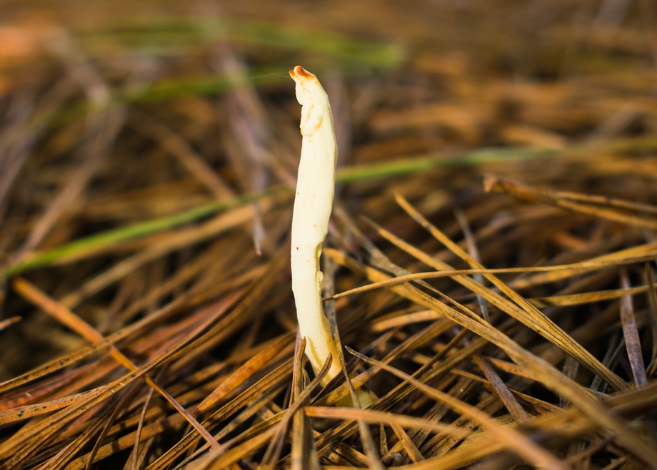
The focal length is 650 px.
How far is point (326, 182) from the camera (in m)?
0.088
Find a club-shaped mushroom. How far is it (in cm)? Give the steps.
Pixel: (313, 217)
Edges: (311, 74), (324, 383)
Size in pixels = sqrt((324 - 311)**2 + (383 - 74)**2) = 309 px
Real size ~ 4.3 cm
Depth = focal length * real size / size in pixels = 650 * 4.3 / 309 = 9.0 cm
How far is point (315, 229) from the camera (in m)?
0.091
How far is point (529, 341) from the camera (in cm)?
11.0
